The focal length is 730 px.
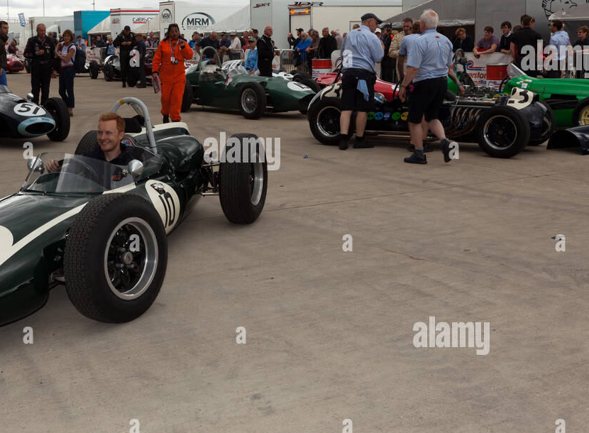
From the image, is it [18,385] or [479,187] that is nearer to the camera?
[18,385]

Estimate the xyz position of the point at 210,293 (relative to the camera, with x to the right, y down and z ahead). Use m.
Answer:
(-0.54, 0.49, 4.67)

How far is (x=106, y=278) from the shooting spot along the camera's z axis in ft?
12.6

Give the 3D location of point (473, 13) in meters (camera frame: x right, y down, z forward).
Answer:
(4.97, -5.64, 20.56)

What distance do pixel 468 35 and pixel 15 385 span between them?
783 inches

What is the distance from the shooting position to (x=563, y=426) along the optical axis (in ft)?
10.2

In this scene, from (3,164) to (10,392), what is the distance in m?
6.61

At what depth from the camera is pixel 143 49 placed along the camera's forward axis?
73.9 ft

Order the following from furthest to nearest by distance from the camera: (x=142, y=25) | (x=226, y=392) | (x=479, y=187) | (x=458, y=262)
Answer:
(x=142, y=25) → (x=479, y=187) → (x=458, y=262) → (x=226, y=392)

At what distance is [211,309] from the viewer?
14.4ft

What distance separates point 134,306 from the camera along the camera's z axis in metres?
4.07

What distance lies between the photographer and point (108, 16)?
4794 centimetres

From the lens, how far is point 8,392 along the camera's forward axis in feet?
11.0

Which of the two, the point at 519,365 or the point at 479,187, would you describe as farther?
the point at 479,187

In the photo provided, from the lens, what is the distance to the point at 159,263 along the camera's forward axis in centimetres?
425

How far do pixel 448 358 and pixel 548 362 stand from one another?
47 centimetres

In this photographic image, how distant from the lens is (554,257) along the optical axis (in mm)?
5431

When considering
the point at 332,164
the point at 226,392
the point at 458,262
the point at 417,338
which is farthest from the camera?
the point at 332,164

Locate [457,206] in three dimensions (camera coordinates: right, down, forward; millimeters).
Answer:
(1526, -94, 7029)

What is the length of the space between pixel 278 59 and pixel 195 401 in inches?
853

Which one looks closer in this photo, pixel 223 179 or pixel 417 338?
pixel 417 338

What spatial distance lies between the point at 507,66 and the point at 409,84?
2.72m

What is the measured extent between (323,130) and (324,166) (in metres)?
1.94
